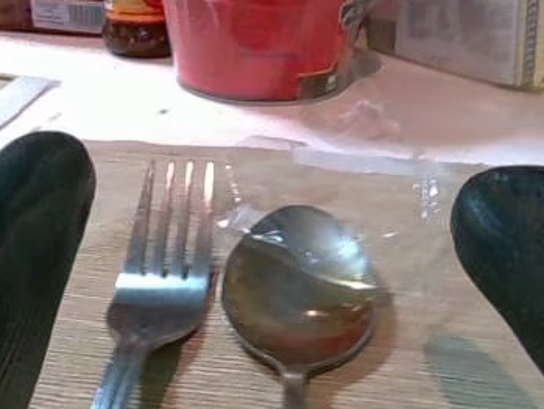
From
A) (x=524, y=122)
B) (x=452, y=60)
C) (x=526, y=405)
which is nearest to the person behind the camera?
(x=526, y=405)

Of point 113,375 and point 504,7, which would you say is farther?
point 504,7

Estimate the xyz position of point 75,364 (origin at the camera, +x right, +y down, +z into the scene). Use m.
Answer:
(-0.047, 0.038, 0.156)

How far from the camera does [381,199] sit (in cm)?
24.1

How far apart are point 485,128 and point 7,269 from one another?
11.35 inches

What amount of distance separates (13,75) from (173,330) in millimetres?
271

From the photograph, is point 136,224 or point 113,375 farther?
point 136,224

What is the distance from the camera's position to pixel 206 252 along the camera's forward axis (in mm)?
198

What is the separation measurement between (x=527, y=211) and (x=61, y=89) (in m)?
0.32

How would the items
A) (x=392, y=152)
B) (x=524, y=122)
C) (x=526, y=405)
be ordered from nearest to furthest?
1. (x=526, y=405)
2. (x=392, y=152)
3. (x=524, y=122)

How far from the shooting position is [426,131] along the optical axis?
1.030ft

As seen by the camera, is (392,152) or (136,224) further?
(392,152)

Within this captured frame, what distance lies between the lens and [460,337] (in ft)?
0.56

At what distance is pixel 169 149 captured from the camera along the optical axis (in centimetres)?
28.0

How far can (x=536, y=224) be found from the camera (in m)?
0.09

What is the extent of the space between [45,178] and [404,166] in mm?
206

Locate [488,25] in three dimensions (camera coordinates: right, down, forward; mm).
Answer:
(127, -105, 371)

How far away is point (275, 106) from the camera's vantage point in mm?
341

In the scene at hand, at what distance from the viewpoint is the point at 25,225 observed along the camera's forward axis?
0.08 meters

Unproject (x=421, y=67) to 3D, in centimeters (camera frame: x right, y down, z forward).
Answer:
(10.0, -9.1, 42.3)

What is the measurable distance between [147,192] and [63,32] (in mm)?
297

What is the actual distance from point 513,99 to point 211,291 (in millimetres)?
255

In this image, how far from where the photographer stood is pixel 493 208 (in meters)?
0.10
